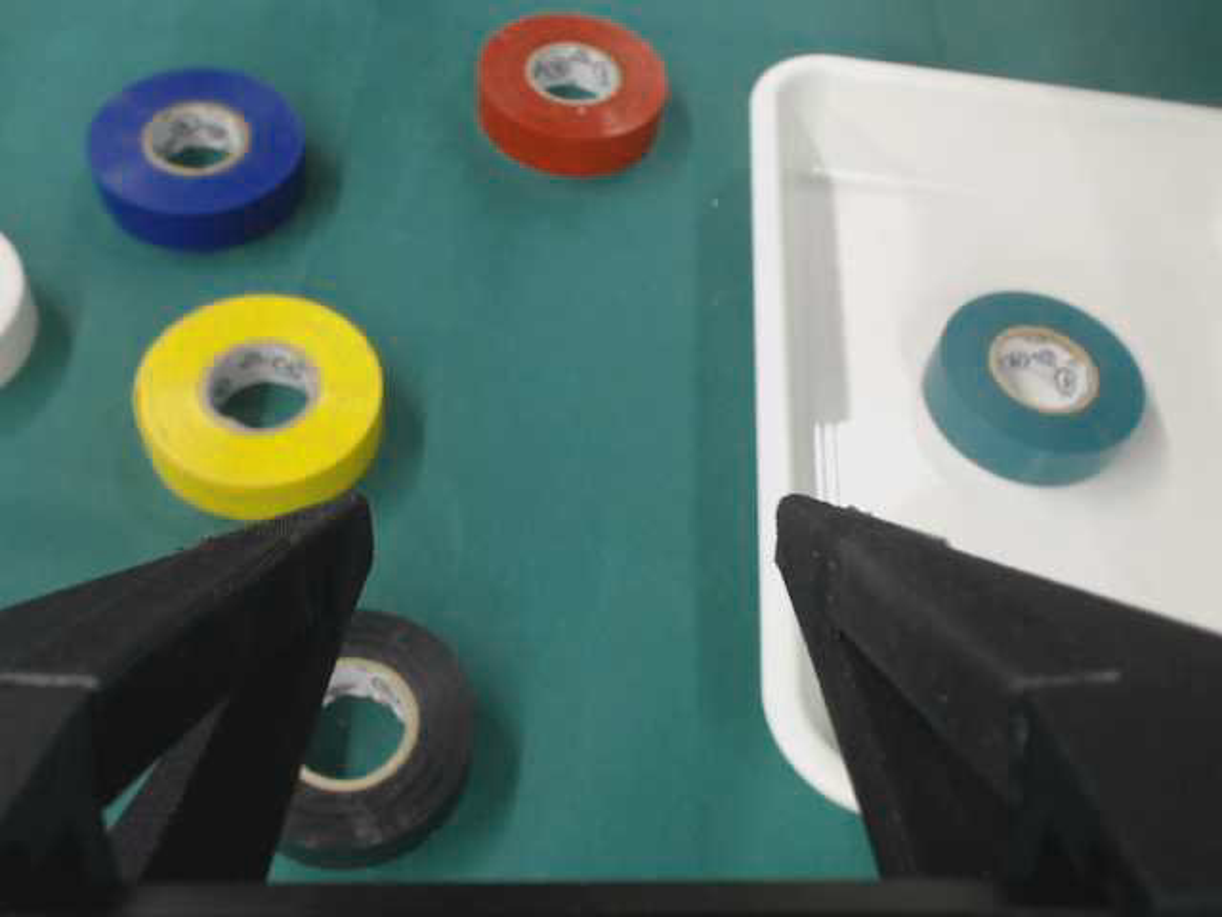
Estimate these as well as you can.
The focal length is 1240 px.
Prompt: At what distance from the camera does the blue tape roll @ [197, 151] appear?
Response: 43.5 centimeters

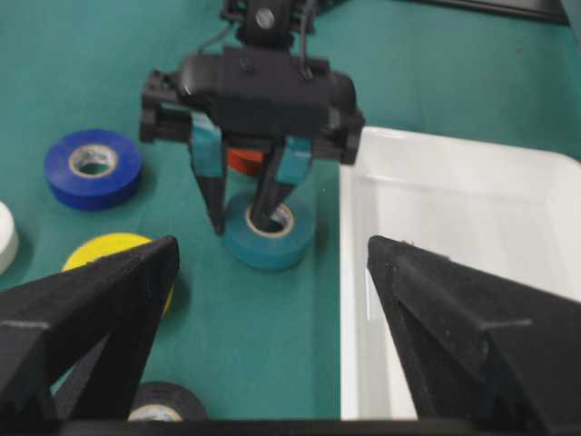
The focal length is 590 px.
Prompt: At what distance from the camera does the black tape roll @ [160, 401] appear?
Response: 34.2 centimeters

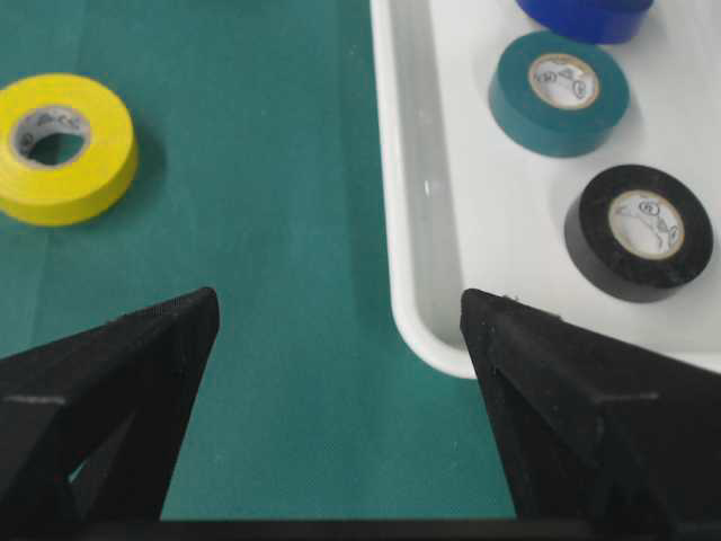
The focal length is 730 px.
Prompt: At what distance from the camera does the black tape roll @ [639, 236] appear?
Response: 34.7 centimeters

